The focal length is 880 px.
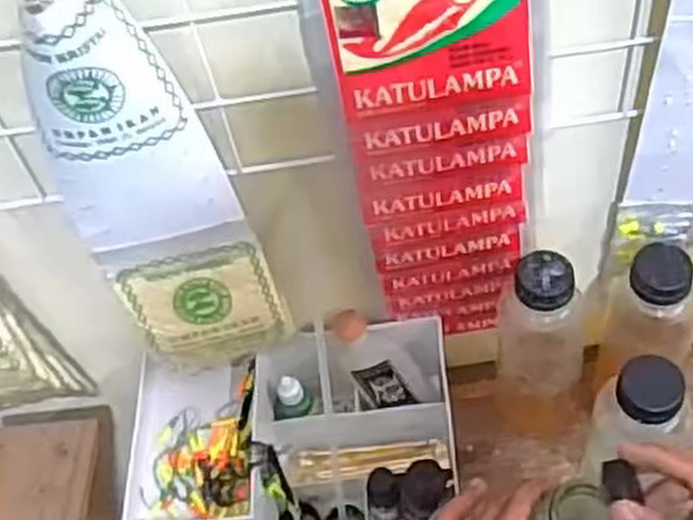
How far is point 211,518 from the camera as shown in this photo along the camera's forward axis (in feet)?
2.02

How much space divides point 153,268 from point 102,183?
8.4 centimetres

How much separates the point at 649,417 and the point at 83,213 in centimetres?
35.2

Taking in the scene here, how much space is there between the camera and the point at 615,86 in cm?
51.0

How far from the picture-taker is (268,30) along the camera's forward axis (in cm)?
45.4

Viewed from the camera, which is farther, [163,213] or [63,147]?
[163,213]

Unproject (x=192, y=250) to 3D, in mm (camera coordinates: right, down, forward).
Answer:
(-93, -7, 558)

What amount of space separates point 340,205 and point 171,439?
0.22m

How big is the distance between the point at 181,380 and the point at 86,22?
13.28 inches

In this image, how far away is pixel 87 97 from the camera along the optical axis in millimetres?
429

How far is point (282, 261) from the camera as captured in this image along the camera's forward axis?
0.61 metres

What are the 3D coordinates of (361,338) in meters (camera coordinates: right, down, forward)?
(0.013, 0.058, 0.661)

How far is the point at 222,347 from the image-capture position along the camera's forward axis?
0.62 meters

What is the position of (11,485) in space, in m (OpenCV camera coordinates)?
(-0.234, 0.158, 0.657)

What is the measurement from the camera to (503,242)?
1.901 ft

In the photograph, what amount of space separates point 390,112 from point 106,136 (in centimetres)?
14.3

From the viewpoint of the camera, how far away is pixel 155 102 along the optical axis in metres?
0.45

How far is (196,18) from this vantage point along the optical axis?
17.48 inches

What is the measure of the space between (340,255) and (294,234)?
46mm
